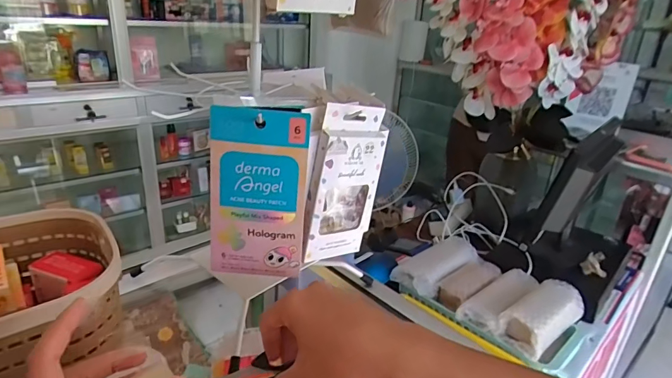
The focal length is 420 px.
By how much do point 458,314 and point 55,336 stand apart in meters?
0.585

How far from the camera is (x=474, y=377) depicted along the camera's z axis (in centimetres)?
26.4

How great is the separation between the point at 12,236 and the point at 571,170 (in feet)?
2.633

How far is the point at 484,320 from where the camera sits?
26.16 inches

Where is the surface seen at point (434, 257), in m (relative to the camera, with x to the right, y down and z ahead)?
(0.181, 0.127, 0.784)

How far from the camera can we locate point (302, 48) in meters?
2.336

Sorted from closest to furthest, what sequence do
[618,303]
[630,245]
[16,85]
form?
1. [618,303]
2. [630,245]
3. [16,85]

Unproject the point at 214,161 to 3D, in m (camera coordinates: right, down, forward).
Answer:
(-0.098, -0.022, 0.341)

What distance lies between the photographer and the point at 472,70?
106.8 centimetres

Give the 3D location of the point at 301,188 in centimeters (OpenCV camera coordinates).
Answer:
(-2.8, 0.0, 34.9)

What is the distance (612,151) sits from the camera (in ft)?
3.126

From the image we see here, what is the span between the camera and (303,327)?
0.292 meters

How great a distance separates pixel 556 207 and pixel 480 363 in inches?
24.57

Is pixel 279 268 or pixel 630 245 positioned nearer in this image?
pixel 279 268

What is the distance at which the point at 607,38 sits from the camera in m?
0.991

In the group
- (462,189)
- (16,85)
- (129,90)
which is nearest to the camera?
(462,189)

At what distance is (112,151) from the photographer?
1.821m

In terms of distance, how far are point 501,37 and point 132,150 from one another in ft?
5.038

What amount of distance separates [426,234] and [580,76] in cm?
52.8

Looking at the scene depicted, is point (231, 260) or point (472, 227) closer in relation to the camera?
point (231, 260)

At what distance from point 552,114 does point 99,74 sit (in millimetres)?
1590

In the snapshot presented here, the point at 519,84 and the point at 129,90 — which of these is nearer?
the point at 519,84

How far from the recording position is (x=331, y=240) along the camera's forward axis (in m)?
0.396
